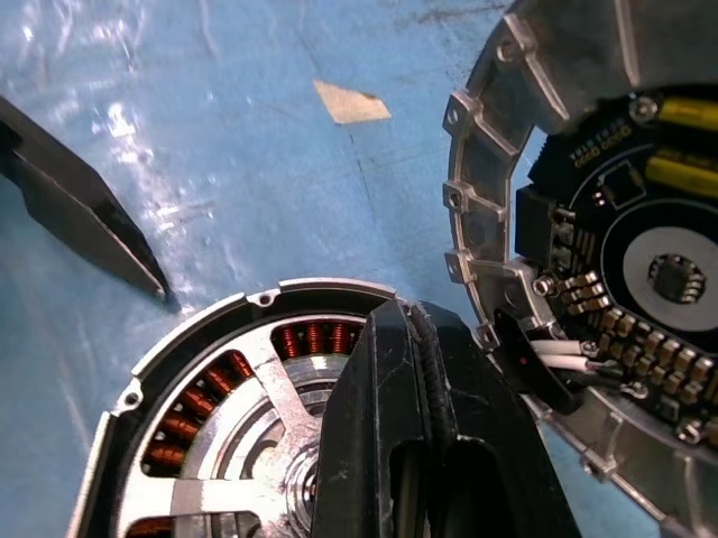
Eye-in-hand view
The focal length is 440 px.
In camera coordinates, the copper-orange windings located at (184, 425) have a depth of 100 mm.
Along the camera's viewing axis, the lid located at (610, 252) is 71 mm out.
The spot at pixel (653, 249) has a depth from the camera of 65 mm.
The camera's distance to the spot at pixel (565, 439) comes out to 90 mm.
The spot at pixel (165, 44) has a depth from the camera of 183 mm.
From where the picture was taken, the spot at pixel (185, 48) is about 184 mm away.
